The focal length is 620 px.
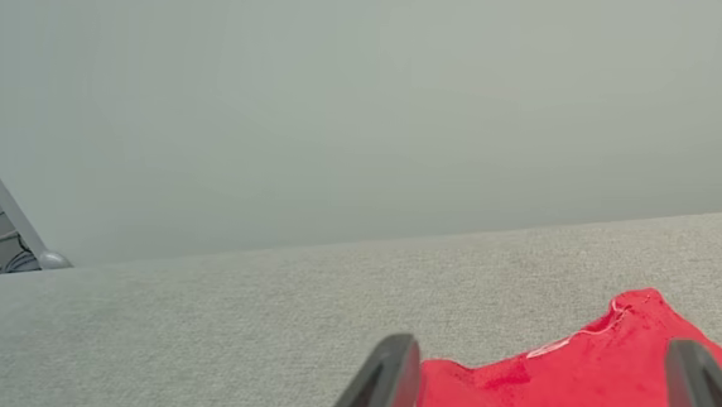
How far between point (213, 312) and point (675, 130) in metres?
0.450

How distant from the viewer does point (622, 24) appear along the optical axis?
1.806 feet

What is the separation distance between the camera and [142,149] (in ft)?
2.617

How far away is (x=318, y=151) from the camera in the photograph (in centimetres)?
72.1

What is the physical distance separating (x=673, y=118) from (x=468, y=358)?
390 millimetres

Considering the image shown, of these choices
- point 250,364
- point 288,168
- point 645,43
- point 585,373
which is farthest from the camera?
point 288,168

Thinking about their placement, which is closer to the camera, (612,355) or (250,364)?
(612,355)

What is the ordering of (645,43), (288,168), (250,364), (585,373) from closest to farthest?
(585,373) → (250,364) → (645,43) → (288,168)

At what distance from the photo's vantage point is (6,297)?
0.554 meters

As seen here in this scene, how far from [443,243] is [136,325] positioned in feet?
0.703

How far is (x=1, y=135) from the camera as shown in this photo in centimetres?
85.6

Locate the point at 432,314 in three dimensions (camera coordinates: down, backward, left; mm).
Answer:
(66, -371, -42)

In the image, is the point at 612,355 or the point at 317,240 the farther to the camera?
the point at 317,240

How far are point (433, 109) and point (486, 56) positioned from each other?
0.078m

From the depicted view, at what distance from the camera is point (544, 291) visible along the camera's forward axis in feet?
1.197

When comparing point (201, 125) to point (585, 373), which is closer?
point (585, 373)

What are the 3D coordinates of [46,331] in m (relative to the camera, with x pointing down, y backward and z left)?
(0.090, -0.475, 0.211)

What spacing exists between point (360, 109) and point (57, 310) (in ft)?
1.082

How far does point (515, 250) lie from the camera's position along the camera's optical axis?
42.5 centimetres

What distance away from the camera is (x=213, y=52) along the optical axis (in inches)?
27.65

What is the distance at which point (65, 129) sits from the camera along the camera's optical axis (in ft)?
2.687

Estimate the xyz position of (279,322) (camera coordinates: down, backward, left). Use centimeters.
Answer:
(7.6, -40.6, 5.0)

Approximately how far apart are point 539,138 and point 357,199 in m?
0.221
